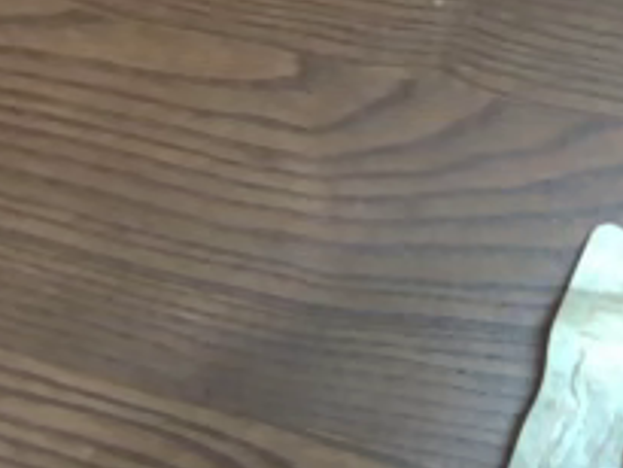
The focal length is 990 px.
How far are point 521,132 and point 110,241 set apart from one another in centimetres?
14.1

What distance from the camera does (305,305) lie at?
1.051 feet

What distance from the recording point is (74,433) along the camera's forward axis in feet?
1.052

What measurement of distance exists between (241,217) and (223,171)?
0.017 m

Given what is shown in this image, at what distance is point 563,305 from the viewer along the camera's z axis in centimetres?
30.4

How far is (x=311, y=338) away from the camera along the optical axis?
0.317m

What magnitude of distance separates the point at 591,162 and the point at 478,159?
3.6 cm

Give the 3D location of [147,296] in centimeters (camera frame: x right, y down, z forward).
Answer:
(-5.5, 2.1, 32.8)

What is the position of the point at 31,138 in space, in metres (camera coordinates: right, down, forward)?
(-0.098, -0.033, 0.347)

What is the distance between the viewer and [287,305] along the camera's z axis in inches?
12.64

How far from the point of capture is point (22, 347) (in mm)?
330

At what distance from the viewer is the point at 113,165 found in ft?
1.118

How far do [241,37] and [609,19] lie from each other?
12.3cm

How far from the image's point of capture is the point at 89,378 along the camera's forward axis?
1.064ft

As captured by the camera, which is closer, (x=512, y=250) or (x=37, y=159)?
(x=512, y=250)

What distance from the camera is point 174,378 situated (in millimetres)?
320

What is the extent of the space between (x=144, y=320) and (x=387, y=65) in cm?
11.8

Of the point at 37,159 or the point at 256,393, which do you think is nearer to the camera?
the point at 256,393

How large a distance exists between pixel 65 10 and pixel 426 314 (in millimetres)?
169

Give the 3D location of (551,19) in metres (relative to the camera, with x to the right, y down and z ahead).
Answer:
(0.080, -0.071, 0.332)
